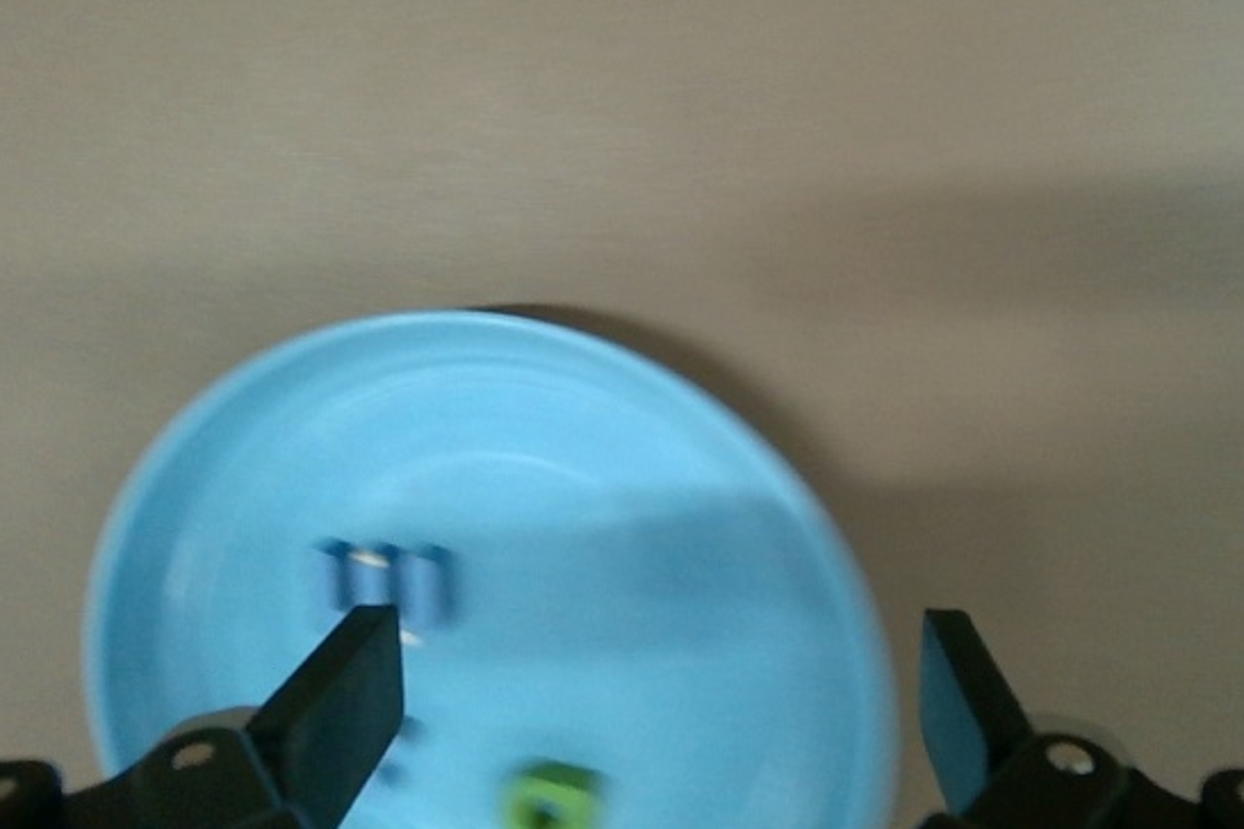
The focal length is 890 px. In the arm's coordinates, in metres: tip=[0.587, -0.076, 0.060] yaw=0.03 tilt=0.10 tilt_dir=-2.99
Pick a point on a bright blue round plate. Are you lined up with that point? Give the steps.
Bright blue round plate: pixel (666, 522)
Spot straight below the gripper: (698, 545)
Offset right in the picture ≈ -0.008 m
Offset up in the picture ≈ 0.006 m
Picture right, in the arm's axes = (cos(yaw), sin(yaw)) = (cos(0.03), sin(0.03)) = (1.000, 0.030)
Picture up, in the arm's axes = (-sin(yaw), cos(yaw)) = (-0.030, 1.000)
Move = offset right × picture right + offset up × picture up = -0.008 × (1.000, 0.030) + 0.006 × (-0.030, 1.000) = (-0.008, 0.006) m
Goal = tip + move = (0.587, -0.076) + (-0.008, 0.006) = (0.579, -0.070) m
Distance to move = √((-0.008)² + 0.006²) = 0.010 m
Lined up (within 0.02 m)? 0.010 < 0.02, so yes
